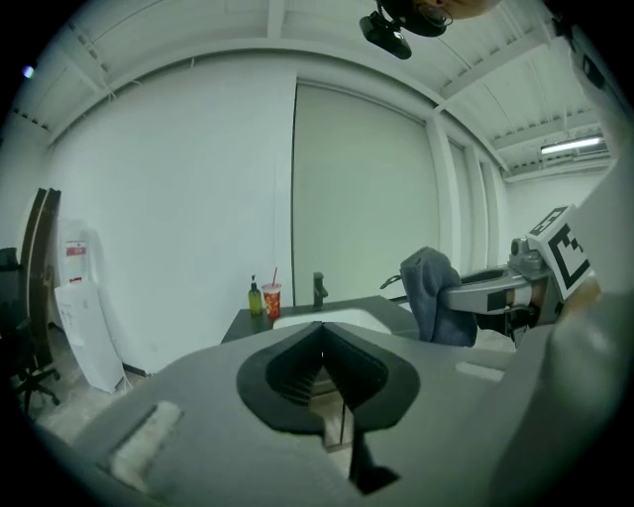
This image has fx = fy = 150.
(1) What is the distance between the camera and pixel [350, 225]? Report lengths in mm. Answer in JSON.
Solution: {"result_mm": 1071}
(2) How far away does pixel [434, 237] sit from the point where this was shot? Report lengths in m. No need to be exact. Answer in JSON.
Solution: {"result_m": 1.29}
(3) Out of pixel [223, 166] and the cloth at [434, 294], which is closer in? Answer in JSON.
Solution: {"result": "cloth at [434, 294]"}
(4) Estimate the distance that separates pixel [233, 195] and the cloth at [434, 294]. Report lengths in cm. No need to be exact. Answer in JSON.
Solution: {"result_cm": 88}
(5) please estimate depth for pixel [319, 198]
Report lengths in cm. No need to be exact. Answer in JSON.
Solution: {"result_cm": 101}
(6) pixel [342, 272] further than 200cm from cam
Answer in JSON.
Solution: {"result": false}
